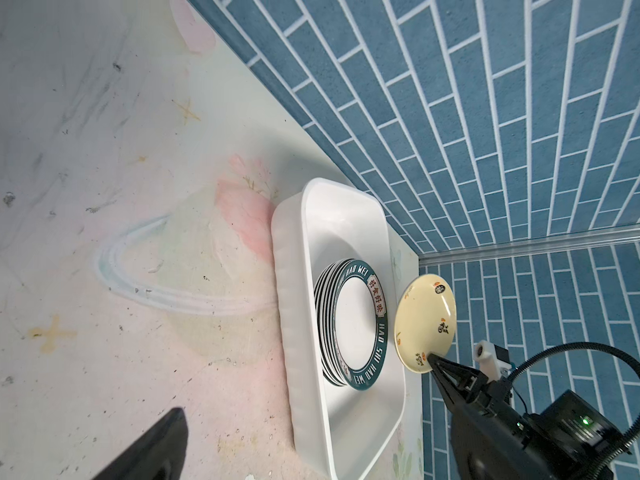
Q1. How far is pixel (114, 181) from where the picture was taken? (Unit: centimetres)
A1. 22.2 cm

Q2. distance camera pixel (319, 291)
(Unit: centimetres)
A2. 36.7 cm

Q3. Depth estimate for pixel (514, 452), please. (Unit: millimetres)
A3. 65 mm

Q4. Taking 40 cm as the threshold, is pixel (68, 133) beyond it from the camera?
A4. no

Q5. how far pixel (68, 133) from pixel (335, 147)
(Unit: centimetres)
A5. 39.2 cm

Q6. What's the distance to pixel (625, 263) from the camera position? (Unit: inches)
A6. 26.1 in

